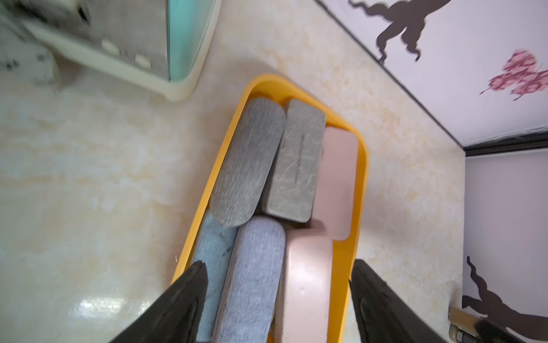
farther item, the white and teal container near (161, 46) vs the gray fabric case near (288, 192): The gray fabric case
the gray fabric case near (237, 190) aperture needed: 2 inches
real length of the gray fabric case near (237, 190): 6 inches
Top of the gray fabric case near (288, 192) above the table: 3 inches
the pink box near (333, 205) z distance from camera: 11 inches
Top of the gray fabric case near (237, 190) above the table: 3 inches
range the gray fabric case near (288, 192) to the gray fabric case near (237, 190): 3 inches
